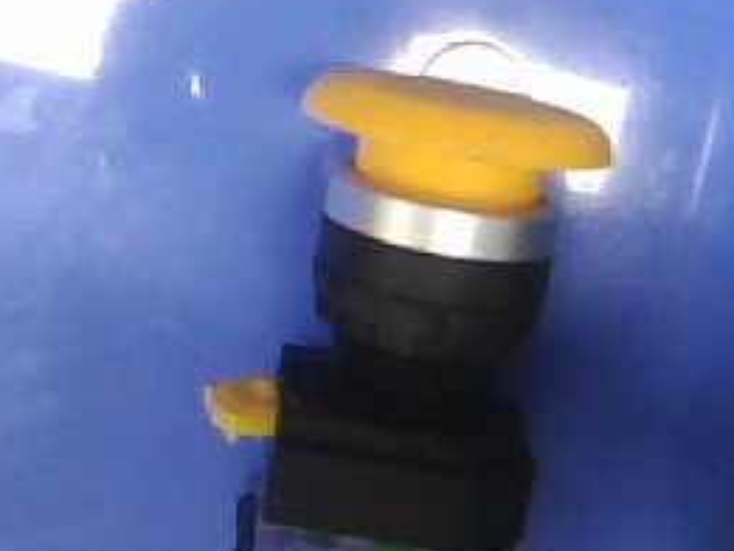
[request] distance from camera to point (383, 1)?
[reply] 17.7 cm
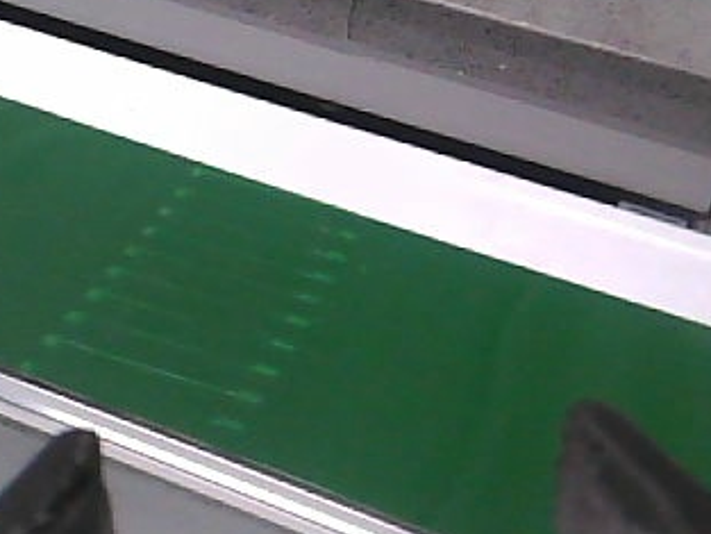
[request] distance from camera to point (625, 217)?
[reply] 55.2 cm
